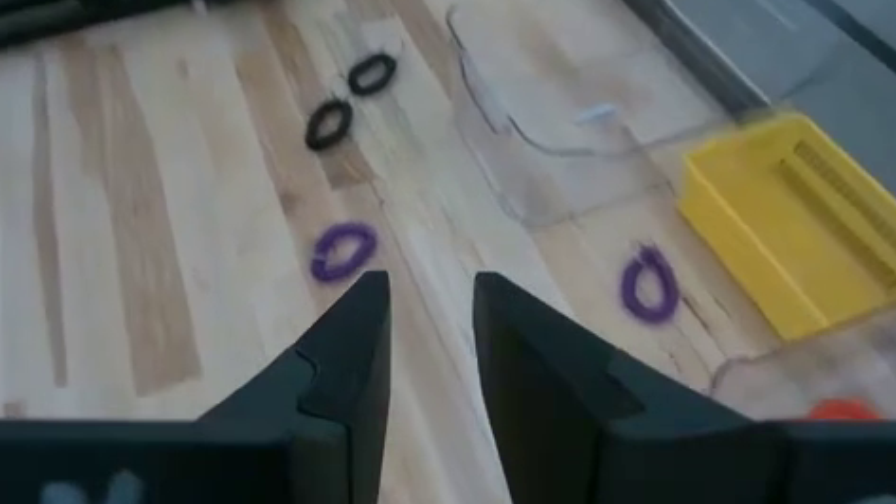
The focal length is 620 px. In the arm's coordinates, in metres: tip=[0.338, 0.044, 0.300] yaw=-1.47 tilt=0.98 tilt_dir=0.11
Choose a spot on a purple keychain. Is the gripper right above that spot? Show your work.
Purple keychain: pixel (353, 230)
Spot straight below the gripper: below the picture
Offset right in the picture: about -0.034 m
Offset up in the picture: about 0.204 m
Picture right, in the arm's axes = (cos(yaw), sin(yaw)) = (cos(-1.47), sin(-1.47)) = (0.101, -0.995)
Picture up, in the arm's axes = (-sin(yaw), cos(yaw)) = (0.995, 0.101)
Move = offset right * picture right + offset up * picture up = -0.034 * (0.101, -0.995) + 0.204 * (0.995, 0.101) = (0.200, 0.054) m
Goal = tip + move = (0.338, 0.044) + (0.200, 0.054) = (0.538, 0.098) m
Length of the move = sqrt(0.200^2 + 0.054^2) = 0.207 m
Lined up (within 0.02 m)? 0.207 >= 0.02, so no
